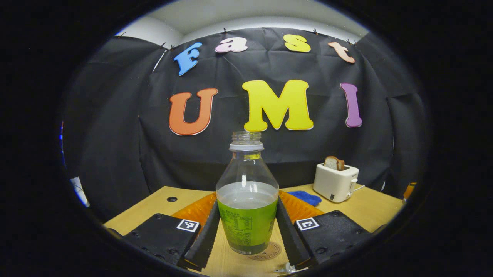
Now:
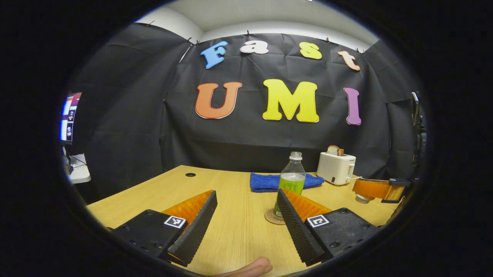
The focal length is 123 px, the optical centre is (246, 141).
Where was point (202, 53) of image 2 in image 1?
[175, 58]
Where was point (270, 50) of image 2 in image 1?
[249, 47]
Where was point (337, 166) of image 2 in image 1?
[337, 183]
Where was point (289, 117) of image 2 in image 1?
[276, 127]
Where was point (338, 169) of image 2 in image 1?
[338, 186]
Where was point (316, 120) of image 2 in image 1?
[310, 126]
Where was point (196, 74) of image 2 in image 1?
[169, 84]
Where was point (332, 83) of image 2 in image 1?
[326, 79]
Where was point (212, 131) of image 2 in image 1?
[190, 150]
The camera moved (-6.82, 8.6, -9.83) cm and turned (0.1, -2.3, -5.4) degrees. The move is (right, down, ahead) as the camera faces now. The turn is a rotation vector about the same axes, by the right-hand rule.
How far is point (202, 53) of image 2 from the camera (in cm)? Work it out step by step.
In image 1: (175, 58)
Lens distortion: too large to triangulate
Estimated depth ≈ 74.4 cm
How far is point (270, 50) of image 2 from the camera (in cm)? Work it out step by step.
In image 1: (249, 47)
Lens distortion: too large to triangulate
Estimated depth ≈ 65.2 cm
